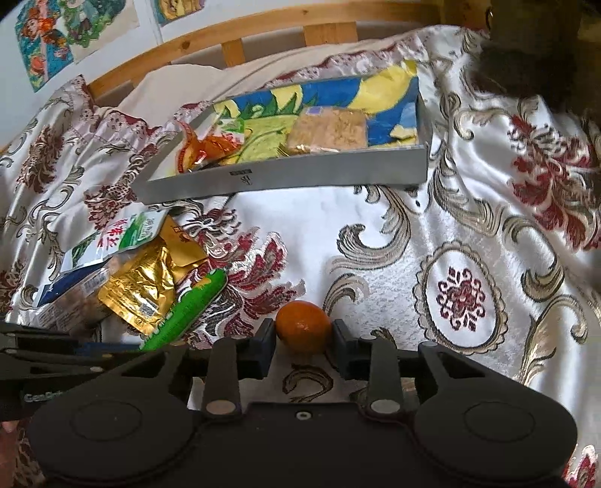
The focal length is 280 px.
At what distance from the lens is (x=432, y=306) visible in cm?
16.3

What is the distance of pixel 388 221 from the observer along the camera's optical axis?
209 millimetres

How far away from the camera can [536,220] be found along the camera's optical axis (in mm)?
173

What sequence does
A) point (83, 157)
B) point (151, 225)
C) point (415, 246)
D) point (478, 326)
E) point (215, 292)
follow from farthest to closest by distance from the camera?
1. point (83, 157)
2. point (151, 225)
3. point (215, 292)
4. point (415, 246)
5. point (478, 326)

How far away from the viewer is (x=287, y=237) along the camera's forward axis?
0.733ft

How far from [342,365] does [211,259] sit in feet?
0.541

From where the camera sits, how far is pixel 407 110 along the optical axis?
273 millimetres

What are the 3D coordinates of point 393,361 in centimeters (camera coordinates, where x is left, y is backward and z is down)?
(-2.7, -7.9, 3.1)

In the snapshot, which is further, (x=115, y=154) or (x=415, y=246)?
(x=115, y=154)

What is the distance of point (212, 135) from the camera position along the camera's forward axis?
342 mm

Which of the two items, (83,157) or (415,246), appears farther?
(83,157)

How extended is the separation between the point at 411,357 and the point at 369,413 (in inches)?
1.50

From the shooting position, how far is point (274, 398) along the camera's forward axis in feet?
0.470

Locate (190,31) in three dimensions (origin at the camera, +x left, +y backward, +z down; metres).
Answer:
(0.280, -0.479, -0.564)

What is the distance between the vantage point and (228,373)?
2.84 inches

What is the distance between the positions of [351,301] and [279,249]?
0.239 ft

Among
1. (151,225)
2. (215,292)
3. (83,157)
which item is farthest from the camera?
(83,157)

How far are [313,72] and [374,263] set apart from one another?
422 mm

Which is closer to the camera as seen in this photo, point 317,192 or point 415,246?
point 415,246

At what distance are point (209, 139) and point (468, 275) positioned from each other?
1.049 feet

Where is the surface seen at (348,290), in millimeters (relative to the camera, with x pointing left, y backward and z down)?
(-30, -185, 21)

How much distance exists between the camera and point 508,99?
0.744 feet

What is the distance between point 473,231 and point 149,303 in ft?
0.861
